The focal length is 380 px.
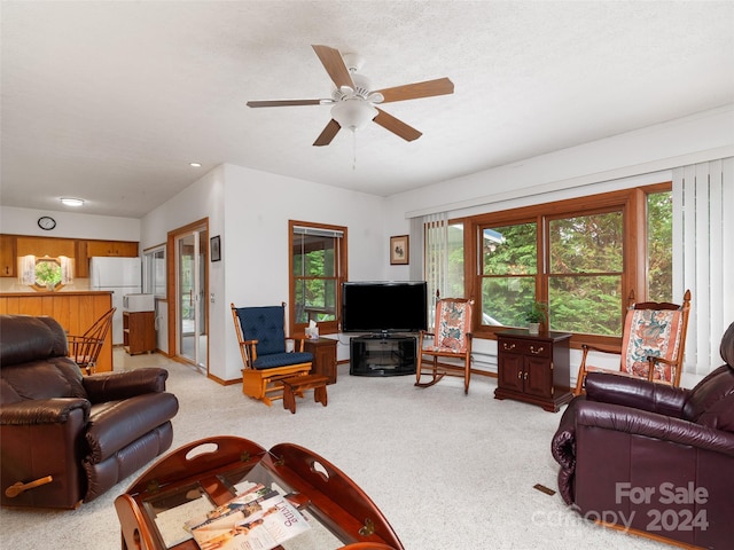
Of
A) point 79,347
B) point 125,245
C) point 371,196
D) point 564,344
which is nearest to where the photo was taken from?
point 564,344

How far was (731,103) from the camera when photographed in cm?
312

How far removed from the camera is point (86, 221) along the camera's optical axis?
24.8 ft

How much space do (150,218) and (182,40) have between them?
238 inches

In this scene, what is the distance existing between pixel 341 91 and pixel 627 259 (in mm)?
3354

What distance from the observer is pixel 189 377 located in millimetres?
5027

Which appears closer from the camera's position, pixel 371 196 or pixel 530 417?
pixel 530 417

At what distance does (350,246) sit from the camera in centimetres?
594

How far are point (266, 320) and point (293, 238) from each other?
1302 mm

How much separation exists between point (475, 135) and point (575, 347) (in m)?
2.52

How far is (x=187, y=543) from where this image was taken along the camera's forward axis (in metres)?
1.29

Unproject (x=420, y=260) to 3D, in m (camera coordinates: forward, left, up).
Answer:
(5.91, -0.83, 0.22)

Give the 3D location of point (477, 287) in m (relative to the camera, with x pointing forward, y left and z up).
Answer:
(5.25, -1.52, -0.17)

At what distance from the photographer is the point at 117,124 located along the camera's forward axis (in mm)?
3422

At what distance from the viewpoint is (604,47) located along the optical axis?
2.36 m

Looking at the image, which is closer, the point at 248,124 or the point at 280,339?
the point at 248,124

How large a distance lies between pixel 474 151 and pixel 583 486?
132 inches

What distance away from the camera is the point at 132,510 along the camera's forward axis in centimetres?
135

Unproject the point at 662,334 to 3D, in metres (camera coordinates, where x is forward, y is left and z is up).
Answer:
(3.21, -2.48, -0.50)

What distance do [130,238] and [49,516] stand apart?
7.19m

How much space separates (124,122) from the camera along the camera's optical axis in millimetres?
3371

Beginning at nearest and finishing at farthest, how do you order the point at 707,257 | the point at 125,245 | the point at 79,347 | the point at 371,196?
1. the point at 707,257
2. the point at 79,347
3. the point at 371,196
4. the point at 125,245

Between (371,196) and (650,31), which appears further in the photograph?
(371,196)
